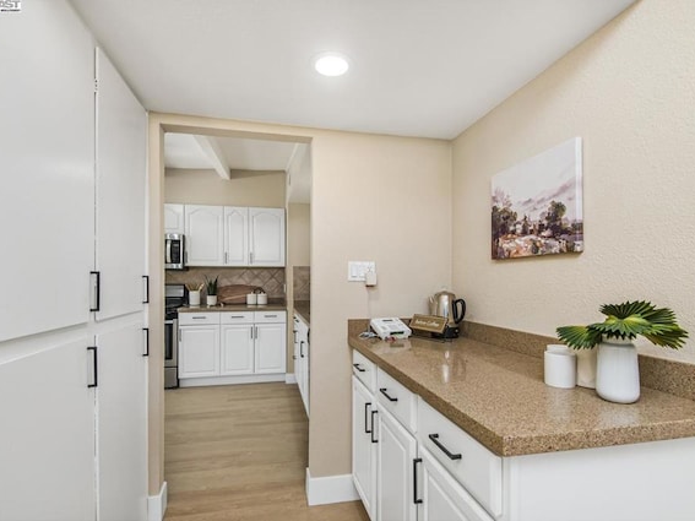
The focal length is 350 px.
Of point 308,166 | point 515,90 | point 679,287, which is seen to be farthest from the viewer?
point 308,166

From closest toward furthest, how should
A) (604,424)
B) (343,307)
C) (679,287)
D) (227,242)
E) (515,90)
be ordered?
(604,424) < (679,287) < (515,90) < (343,307) < (227,242)

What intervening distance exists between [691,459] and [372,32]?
63.7 inches

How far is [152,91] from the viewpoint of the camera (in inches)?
67.4

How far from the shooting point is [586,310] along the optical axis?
1371 millimetres

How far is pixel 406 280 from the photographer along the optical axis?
2.28 metres

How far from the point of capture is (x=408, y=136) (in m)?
2.29

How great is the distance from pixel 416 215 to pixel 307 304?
2103 millimetres

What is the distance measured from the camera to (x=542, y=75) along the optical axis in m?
1.59

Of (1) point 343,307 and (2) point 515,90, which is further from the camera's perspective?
(1) point 343,307

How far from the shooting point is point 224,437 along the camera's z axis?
281 centimetres

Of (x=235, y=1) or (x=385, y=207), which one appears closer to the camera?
(x=235, y=1)

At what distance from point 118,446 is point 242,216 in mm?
3229

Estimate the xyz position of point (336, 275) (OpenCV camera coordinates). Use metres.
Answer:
(-0.07, 0.09, 2.17)

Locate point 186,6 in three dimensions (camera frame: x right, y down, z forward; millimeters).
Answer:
(-539, -851, 1174)

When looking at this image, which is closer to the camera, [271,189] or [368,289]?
[368,289]

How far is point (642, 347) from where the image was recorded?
117 centimetres

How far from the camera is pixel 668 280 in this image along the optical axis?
1.10m

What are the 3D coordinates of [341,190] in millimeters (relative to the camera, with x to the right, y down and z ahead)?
(-40, -431, 2179)

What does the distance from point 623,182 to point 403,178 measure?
48.5 inches

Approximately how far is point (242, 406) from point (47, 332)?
2729 mm

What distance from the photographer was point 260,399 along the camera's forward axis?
11.9ft

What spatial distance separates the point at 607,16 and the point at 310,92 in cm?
118
